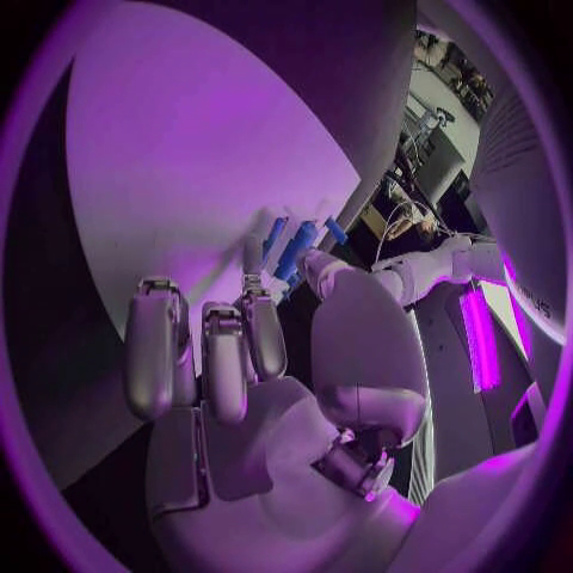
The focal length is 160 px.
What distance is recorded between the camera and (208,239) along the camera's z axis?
0.307ft

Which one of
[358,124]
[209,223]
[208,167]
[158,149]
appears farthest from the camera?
[358,124]

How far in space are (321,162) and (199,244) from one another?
12.5 centimetres

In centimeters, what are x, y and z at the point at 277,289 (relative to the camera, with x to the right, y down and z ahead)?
(-1.0, 0.5, 33.0)

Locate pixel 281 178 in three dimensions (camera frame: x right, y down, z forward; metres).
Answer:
(-0.001, -0.064, 0.109)

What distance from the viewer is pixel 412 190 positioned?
0.567 meters

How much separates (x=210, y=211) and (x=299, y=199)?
97mm

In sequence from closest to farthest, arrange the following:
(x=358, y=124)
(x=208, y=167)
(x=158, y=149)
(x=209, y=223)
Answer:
1. (x=158, y=149)
2. (x=208, y=167)
3. (x=209, y=223)
4. (x=358, y=124)

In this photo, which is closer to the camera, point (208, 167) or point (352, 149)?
point (208, 167)

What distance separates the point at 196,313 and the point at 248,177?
106 millimetres

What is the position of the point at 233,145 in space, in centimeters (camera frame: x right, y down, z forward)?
(-2.4, -5.5, 6.4)

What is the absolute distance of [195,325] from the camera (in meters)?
0.147

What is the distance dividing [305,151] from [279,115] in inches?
1.69

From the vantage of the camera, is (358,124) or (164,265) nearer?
(164,265)

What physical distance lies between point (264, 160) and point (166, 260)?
0.074m

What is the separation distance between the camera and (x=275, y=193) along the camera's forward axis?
0.117 metres

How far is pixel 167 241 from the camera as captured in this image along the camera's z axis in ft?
0.226

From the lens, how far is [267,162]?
9.0 cm

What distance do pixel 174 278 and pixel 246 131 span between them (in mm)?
80

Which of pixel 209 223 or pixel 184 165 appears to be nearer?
pixel 184 165

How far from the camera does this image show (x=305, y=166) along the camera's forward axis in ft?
0.397

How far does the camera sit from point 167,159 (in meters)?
0.045

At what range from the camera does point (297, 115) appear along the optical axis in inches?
3.05
